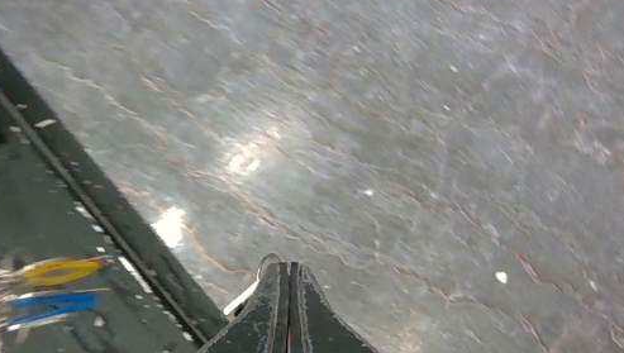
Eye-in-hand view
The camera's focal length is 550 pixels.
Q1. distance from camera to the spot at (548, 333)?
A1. It's about 33.5 cm away.

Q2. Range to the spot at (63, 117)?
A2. Depth: 37.9 cm.

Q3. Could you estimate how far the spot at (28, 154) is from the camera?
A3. The depth is 37.6 cm.

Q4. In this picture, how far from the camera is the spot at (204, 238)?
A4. 36.0 cm, roughly.

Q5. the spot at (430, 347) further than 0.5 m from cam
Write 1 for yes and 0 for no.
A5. 0

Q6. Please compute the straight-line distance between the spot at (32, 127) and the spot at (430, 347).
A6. roughly 31.0 cm

